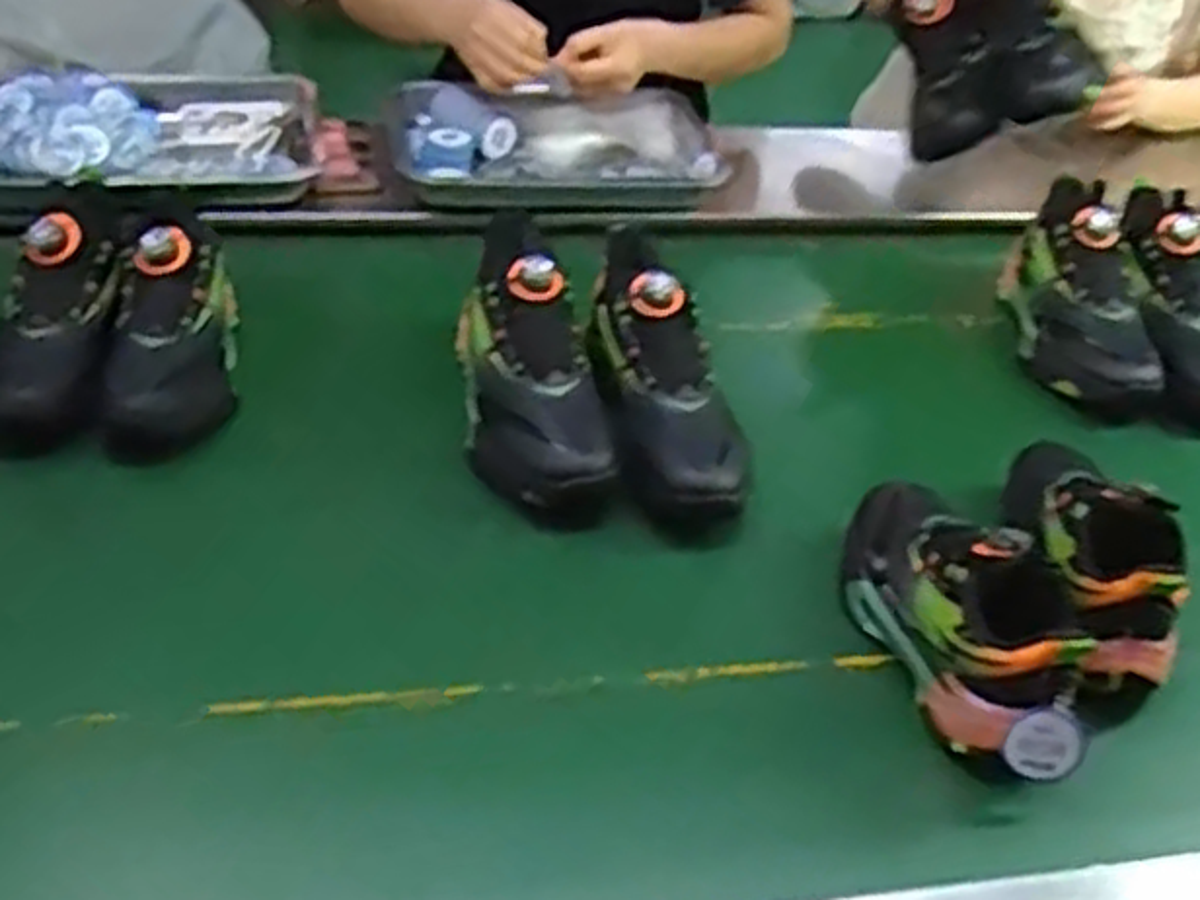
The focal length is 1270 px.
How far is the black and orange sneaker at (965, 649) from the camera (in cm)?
85.5
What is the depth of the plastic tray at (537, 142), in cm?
137.2
